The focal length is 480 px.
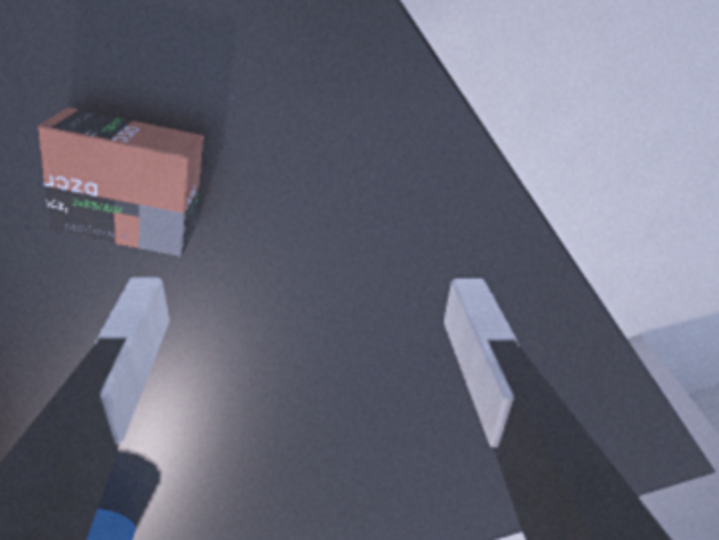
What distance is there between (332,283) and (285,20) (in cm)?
15.5

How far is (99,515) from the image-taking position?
1.479ft

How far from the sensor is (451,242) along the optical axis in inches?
11.40

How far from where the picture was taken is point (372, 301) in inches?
12.35

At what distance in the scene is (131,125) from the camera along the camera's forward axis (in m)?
0.231

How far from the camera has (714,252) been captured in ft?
4.454

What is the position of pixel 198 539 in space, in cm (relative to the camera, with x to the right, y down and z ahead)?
(-16.6, 27.3, 48.7)

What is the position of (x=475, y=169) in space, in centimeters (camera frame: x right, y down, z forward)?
(6.1, -5.5, 26.3)

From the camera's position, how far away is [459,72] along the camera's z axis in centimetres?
105.2

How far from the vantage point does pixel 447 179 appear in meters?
0.266

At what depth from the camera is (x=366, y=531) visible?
0.477 metres

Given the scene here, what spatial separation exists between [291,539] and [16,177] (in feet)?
1.368

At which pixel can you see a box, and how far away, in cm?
(121,180), 22.4 cm
